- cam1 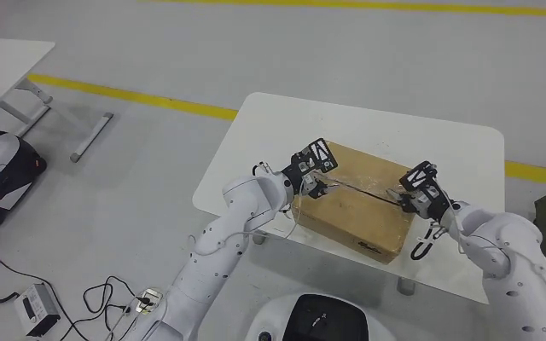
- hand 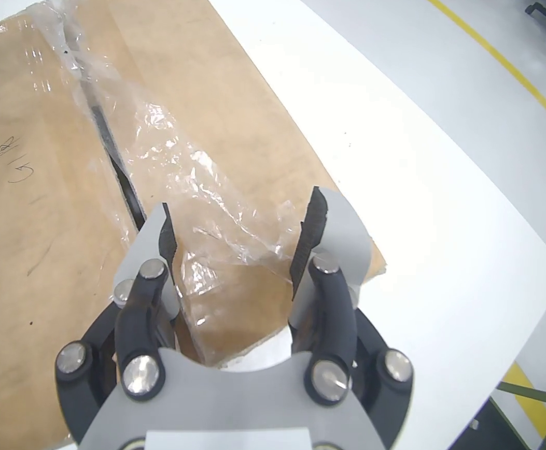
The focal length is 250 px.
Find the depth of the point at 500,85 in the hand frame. 1.51 m.
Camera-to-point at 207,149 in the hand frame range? 0.16 m.
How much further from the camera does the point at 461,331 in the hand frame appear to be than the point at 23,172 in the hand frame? 0.21 m.
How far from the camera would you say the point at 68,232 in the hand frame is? 0.13 m.
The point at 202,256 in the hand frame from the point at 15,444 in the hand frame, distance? 0.13 m.
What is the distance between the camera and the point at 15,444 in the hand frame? 0.10 m.
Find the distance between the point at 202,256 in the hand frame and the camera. 0.14 m.
